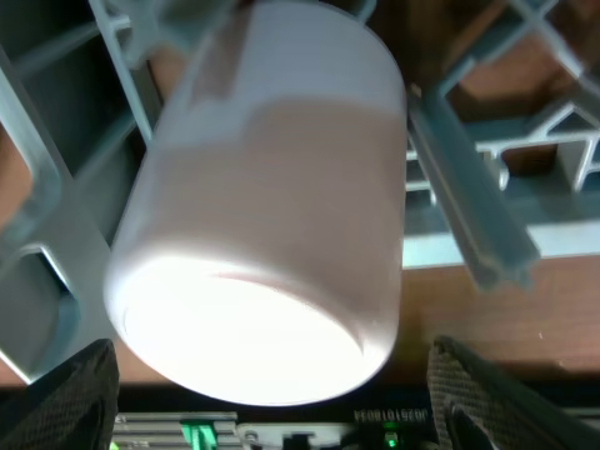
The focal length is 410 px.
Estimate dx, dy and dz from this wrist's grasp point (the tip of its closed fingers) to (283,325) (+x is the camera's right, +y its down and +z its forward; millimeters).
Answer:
(3, -17, -26)

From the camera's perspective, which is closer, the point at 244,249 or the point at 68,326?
the point at 244,249

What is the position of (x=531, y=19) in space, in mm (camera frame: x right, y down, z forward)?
(63, -56, 112)

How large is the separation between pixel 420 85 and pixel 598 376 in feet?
0.77

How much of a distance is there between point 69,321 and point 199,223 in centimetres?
6.6

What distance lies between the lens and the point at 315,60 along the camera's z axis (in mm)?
91

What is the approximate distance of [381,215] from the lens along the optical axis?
79 millimetres

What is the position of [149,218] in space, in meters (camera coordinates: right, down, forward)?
(-0.027, -0.001, 0.070)

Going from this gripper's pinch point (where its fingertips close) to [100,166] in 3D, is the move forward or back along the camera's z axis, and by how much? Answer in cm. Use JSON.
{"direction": "forward", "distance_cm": 2.7}

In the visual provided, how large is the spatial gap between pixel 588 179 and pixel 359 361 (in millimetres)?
136

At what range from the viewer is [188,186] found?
71mm

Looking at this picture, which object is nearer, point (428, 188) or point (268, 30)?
point (268, 30)

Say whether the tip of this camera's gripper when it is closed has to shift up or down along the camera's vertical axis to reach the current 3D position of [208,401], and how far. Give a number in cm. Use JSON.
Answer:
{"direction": "down", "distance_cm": 8.8}

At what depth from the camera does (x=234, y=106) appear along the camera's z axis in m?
0.08

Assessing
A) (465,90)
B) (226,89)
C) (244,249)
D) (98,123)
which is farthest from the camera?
(465,90)

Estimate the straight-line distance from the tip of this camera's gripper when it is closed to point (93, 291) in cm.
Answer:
5.8

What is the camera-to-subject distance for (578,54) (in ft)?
0.47

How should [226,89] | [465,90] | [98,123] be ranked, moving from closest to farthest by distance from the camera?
[226,89], [98,123], [465,90]

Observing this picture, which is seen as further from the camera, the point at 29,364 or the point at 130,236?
the point at 29,364

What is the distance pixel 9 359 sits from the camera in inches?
3.56

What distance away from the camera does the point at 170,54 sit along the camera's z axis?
0.453 feet

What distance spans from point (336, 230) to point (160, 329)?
38 mm

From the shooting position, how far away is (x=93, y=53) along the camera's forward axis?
129 millimetres

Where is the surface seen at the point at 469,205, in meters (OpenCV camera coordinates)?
(0.037, -0.004, 0.091)

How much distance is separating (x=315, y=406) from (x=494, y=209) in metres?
0.21

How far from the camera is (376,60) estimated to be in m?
0.10

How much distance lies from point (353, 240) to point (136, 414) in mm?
273
